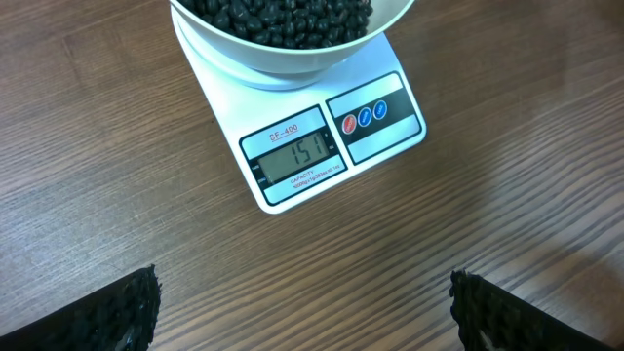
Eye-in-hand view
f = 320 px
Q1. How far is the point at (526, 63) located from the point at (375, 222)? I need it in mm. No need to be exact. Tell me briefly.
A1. Looks like 222 mm.

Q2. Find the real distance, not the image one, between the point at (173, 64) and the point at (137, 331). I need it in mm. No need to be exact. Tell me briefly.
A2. Roughly 220 mm in a straight line.

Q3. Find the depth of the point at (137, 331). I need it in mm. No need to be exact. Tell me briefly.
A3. Estimated at 85 mm.

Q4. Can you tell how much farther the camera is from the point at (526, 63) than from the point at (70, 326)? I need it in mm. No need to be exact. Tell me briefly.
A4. About 246 mm.

